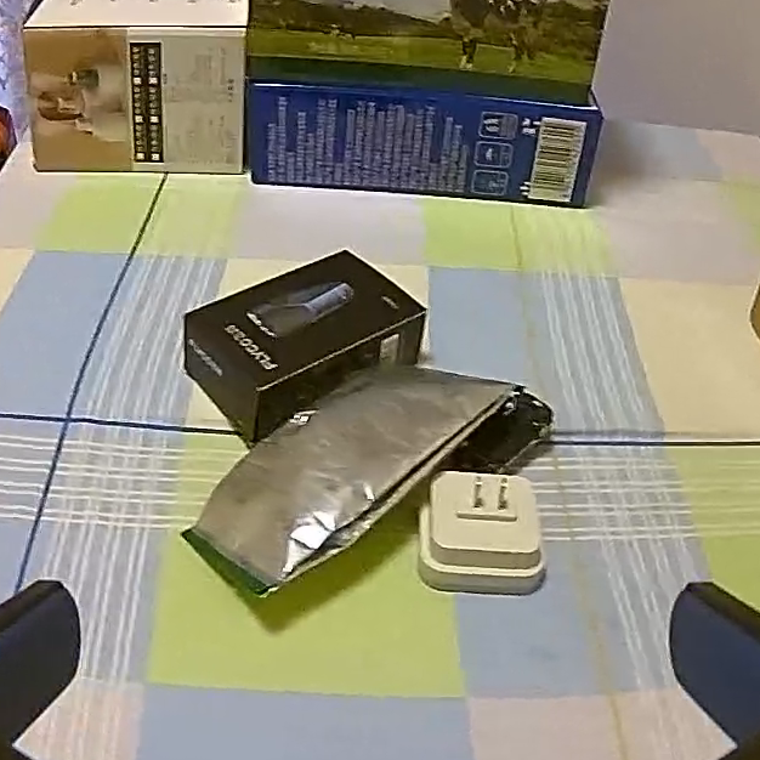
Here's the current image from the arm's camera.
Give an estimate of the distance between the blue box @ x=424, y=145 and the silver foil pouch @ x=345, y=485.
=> 36.2 cm
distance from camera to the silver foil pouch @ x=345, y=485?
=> 44.5 cm
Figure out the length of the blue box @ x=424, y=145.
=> 28.5 cm
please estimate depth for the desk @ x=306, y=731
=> 38.4 cm
